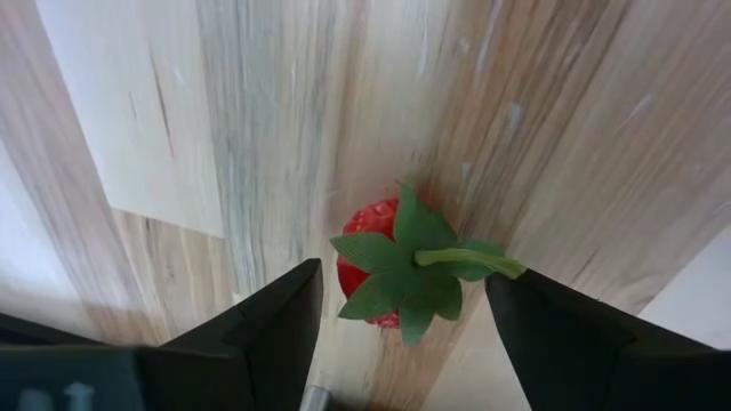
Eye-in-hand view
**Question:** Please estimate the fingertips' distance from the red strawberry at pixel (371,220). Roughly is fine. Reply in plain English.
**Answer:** The distance separating the red strawberry at pixel (371,220) from the fingertips is 3 cm.

